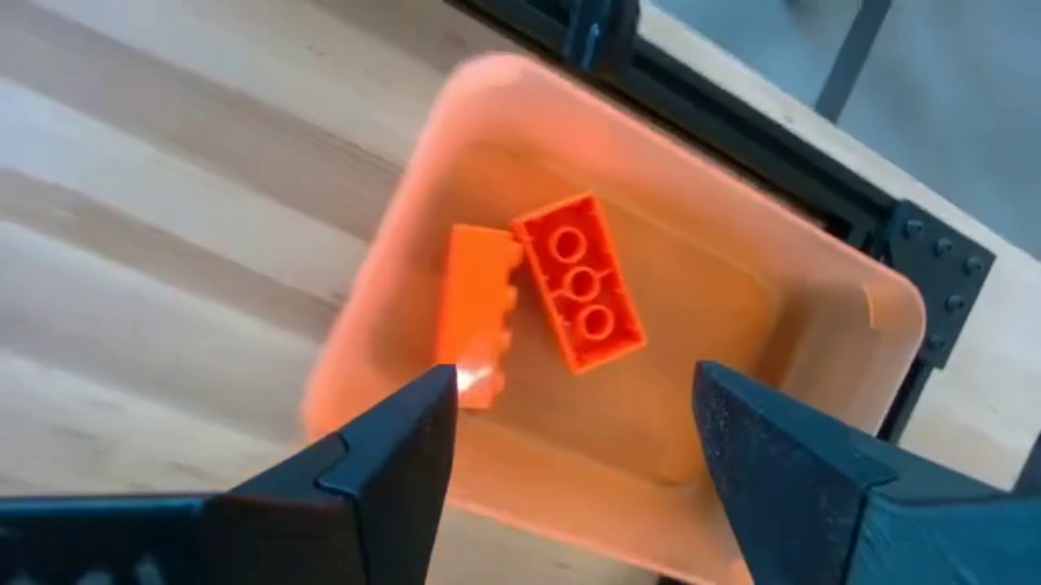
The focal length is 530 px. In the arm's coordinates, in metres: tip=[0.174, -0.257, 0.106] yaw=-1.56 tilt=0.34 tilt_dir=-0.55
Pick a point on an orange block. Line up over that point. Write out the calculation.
Orange block: pixel (479, 294)
Where the gripper would land: (514, 324)
Error right in the picture ≈ -0.014 m
Error up in the picture ≈ 0.012 m
Picture right, in the arm's axes = (cos(yaw), sin(yaw)) = (cos(-1.56), sin(-1.56)) = (0.011, -1.000)
Picture up, in the arm's axes = (-sin(yaw), cos(yaw)) = (1.000, 0.011)
Move = error right × picture right + error up × picture up = -0.014 × (0.011, -1.000) + 0.012 × (1.000, 0.011) = (0.012, 0.014) m
Goal = tip + move = (0.174, -0.257) + (0.012, 0.014) = (0.186, -0.243) m
Length of the move = √(0.012² + 0.014²) = 0.018 m
Lined up before the move (within 0.02 m)? 0.018 < 0.02, so yes
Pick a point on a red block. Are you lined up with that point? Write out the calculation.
Red block: pixel (561, 233)
Where the gripper would land: (514, 324)
Error right in the picture ≈ 0.018 m
Error up in the picture ≈ 0.034 m
Picture right, in the arm's axes = (cos(yaw), sin(yaw)) = (cos(-1.56), sin(-1.56)) = (0.011, -1.000)
Picture up, in the arm's axes = (-sin(yaw), cos(yaw)) = (1.000, 0.011)
Move = error right × picture right + error up × picture up = 0.018 × (0.011, -1.000) + 0.034 × (1.000, 0.011) = (0.034, -0.018) m
Goal = tip + move = (0.174, -0.257) + (0.034, -0.018) = (0.208, -0.275) m
Length of the move = √(0.034² + (-0.018)²) = 0.038 m
Lined up (within 0.02 m)? 0.038 ≥ 0.02, so no
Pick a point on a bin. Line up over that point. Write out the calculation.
Bin: pixel (760, 298)
Where the gripper would land: (514, 324)
Error right in the picture ≈ 0.122 m
Error up in the picture ≈ 0.006 m
Picture right, in the arm's axes = (cos(yaw), sin(yaw)) = (cos(-1.56), sin(-1.56)) = (0.011, -1.000)
Picture up, in the arm's axes = (-sin(yaw), cos(yaw)) = (1.000, 0.011)
Move = error right × picture right + error up × picture up = 0.122 × (0.011, -1.000) + 0.006 × (1.000, 0.011) = (0.007, -0.122) m
Goal = tip + move = (0.174, -0.257) + (0.007, -0.122) = (0.181, -0.379) m
Length of the move = √(0.007² + (-0.122)²) = 0.122 m
Lined up before the move (within 0.02 m)? 0.122 ≥ 0.02, so no
